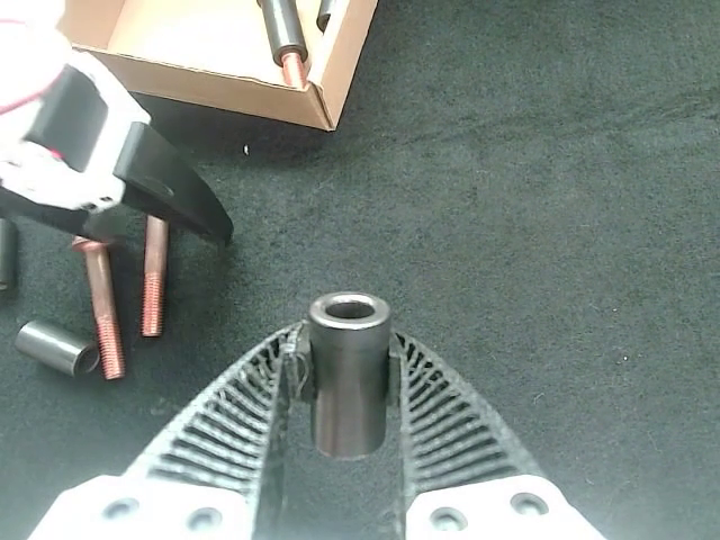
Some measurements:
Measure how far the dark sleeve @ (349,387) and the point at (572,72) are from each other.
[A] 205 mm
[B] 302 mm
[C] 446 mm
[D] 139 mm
A
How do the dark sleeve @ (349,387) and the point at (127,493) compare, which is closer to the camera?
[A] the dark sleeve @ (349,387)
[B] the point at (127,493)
B
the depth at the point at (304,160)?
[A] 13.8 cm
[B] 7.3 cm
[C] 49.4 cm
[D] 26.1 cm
D
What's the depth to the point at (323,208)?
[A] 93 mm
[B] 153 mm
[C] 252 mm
C
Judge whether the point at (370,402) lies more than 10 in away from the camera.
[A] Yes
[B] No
B
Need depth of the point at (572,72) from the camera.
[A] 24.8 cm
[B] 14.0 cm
A
